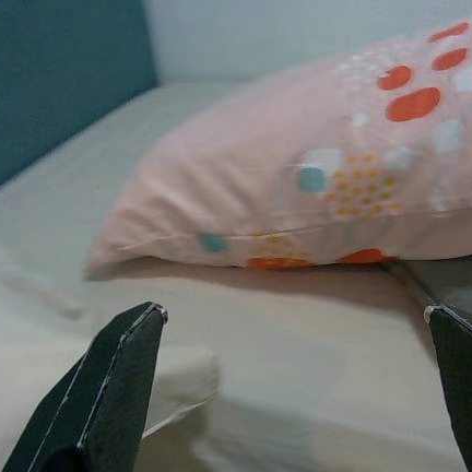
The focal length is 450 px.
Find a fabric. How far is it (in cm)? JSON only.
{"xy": [458, 141], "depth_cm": 28.4}
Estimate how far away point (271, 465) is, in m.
0.35
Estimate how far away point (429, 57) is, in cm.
30.3
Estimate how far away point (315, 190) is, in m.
0.35
